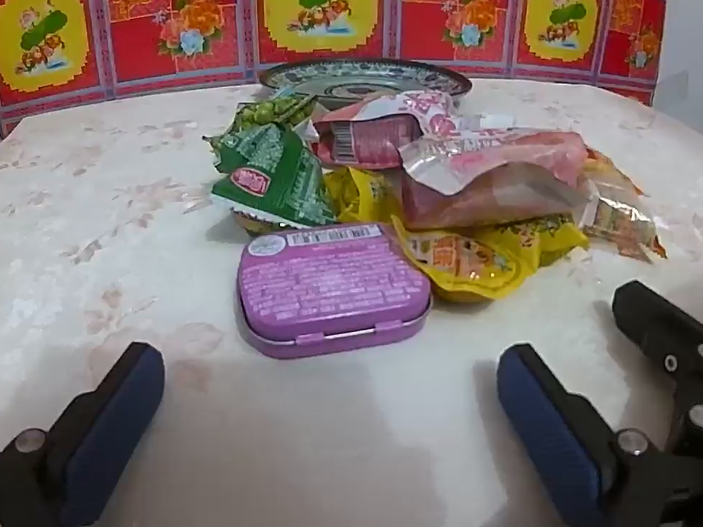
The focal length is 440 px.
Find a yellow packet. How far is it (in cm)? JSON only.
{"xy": [462, 268], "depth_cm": 13.2}
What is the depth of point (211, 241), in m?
0.174
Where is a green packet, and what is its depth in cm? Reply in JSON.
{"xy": [272, 181], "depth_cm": 16.1}
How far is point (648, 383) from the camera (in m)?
0.106
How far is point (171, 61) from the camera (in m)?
0.393
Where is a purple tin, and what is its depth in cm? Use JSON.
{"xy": [323, 290], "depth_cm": 12.5}
